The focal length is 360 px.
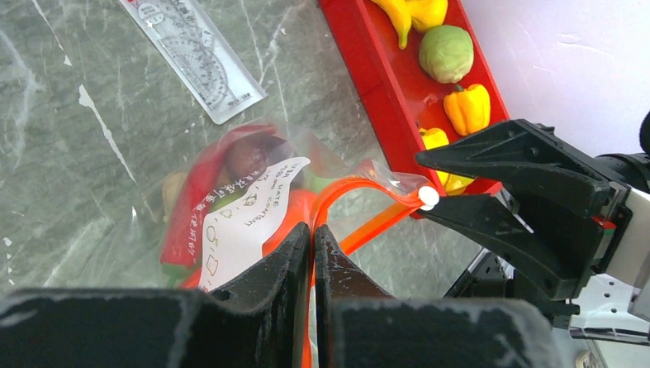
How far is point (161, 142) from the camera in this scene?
35.5 cm

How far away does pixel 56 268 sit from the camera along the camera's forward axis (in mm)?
283

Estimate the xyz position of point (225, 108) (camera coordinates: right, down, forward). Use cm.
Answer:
(-11.2, -8.4, 40.0)

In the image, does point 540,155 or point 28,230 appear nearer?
point 540,155

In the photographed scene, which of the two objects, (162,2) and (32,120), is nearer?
(32,120)

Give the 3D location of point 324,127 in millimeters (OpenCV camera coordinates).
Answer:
(-1, -76, 485)

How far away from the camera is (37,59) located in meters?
0.310

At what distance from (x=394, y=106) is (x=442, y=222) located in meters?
0.240

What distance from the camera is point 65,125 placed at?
1.019ft

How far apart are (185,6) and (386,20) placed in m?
0.354

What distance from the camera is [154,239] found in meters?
0.329

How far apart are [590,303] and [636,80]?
1.186 ft

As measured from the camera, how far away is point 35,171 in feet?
0.951

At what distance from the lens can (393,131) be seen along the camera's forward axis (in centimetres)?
50.4

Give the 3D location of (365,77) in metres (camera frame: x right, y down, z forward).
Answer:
(0.058, -0.153, 0.514)

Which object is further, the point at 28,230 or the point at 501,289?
the point at 501,289

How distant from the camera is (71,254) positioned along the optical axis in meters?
0.290

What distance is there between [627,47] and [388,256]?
485mm

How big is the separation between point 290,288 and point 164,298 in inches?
2.14

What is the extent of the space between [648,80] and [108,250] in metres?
0.747

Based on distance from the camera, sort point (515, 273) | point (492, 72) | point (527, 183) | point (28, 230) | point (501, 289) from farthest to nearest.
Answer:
point (492, 72), point (501, 289), point (515, 273), point (28, 230), point (527, 183)

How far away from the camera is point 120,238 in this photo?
31.4 centimetres

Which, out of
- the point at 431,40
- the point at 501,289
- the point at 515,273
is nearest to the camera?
the point at 515,273
